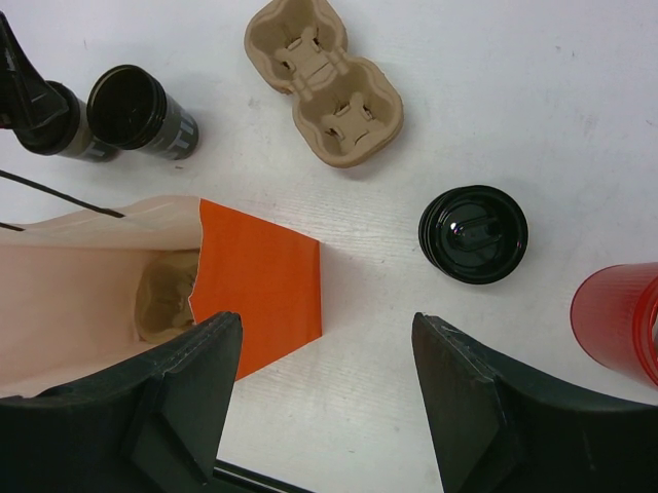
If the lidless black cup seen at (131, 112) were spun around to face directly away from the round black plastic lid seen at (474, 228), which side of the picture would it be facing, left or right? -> Left
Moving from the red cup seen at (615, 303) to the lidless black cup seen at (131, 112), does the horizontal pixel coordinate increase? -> No
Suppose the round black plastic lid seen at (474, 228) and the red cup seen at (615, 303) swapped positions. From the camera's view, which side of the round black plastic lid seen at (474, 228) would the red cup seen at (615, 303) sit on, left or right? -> Left
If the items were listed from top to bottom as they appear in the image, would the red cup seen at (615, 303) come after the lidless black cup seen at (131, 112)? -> Yes
